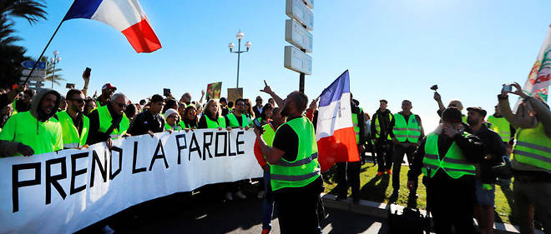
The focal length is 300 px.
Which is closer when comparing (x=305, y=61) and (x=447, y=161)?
(x=447, y=161)

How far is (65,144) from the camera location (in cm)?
388

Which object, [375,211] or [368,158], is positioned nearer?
[375,211]

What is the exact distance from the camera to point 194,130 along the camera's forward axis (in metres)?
5.43

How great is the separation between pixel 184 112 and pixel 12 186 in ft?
10.7

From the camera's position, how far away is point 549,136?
125 inches

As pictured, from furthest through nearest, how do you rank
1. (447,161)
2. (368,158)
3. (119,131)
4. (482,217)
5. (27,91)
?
(368,158)
(27,91)
(119,131)
(482,217)
(447,161)

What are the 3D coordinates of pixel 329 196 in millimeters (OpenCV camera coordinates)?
(1038, 1529, 5809)

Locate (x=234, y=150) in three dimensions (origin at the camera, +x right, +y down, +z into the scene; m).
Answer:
(-0.84, 0.68, 6.14)

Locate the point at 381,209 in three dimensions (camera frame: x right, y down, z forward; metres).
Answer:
(1.80, 1.58, 5.12)

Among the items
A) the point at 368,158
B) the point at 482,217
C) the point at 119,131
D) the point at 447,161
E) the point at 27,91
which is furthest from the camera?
the point at 368,158

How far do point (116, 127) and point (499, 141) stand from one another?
17.6 ft

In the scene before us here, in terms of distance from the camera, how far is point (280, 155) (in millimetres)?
2686

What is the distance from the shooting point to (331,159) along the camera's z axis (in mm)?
4363

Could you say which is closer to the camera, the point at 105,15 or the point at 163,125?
the point at 105,15

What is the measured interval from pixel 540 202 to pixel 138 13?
5606 mm

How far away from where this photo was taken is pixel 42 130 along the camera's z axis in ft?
10.7

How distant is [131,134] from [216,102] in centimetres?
179

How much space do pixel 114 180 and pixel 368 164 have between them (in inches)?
332

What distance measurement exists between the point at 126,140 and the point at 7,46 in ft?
79.4

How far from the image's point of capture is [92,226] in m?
4.03

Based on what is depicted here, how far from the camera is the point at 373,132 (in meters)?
7.69

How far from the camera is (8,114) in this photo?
561cm
